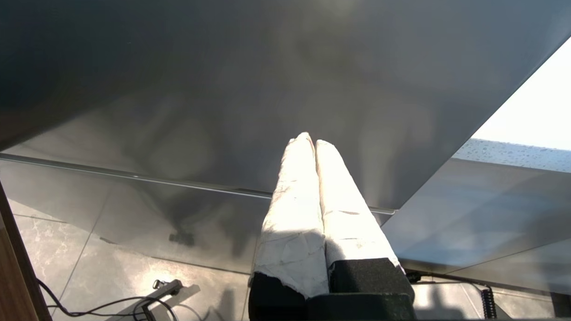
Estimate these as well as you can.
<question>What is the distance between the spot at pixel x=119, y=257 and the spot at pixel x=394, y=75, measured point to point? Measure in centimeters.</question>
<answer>104.4</answer>
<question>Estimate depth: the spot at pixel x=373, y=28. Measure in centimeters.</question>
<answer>16.8</answer>
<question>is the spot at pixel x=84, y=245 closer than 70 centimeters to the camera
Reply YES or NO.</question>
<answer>NO.</answer>
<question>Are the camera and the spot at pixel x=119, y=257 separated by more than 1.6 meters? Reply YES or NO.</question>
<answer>NO.</answer>
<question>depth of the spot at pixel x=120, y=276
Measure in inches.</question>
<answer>36.7</answer>
